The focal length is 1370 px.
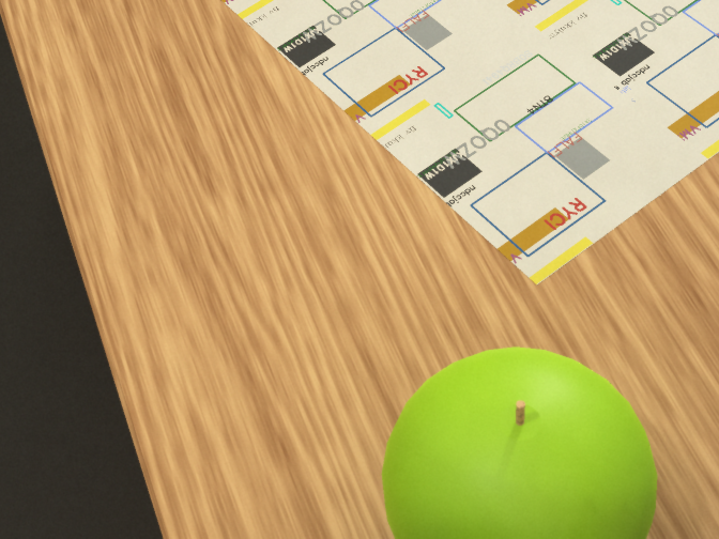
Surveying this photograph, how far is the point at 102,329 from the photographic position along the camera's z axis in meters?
0.514

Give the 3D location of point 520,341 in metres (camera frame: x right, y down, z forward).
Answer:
(0.058, 0.026, 0.497)

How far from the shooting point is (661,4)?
58.8 cm

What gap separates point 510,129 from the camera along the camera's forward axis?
21.83 inches

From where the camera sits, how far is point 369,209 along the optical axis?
0.537 meters

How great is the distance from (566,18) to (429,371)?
0.184m

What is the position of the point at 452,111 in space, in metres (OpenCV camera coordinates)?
(0.038, -0.065, 0.563)

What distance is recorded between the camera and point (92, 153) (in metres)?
0.565

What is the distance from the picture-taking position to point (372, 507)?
0.464 meters

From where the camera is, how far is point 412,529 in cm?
40.0

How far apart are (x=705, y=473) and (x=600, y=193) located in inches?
4.84

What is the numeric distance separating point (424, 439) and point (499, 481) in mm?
27

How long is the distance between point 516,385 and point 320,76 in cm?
22.3

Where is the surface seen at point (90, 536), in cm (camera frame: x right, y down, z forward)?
(-24.5, 24.3, 123.8)

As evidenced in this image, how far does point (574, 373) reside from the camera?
1.336 ft

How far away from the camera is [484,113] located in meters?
0.561

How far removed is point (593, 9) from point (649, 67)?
0.041m
